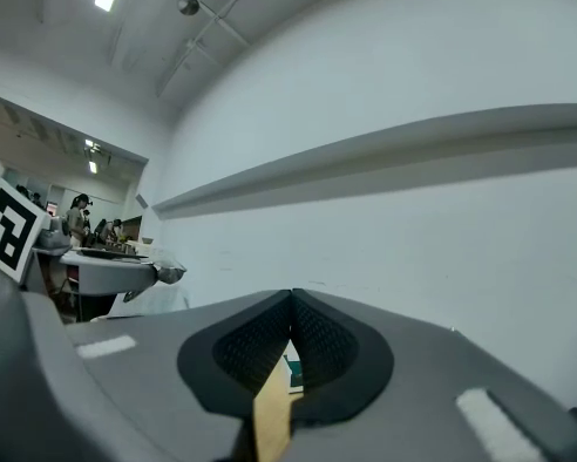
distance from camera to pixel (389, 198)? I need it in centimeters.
56.4cm

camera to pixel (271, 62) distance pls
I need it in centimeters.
86.8cm

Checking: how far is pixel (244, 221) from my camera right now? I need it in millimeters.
986mm

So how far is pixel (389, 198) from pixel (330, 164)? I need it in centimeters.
28.3cm

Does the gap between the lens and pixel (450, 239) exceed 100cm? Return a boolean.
false

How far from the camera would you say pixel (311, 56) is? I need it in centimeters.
66.3cm

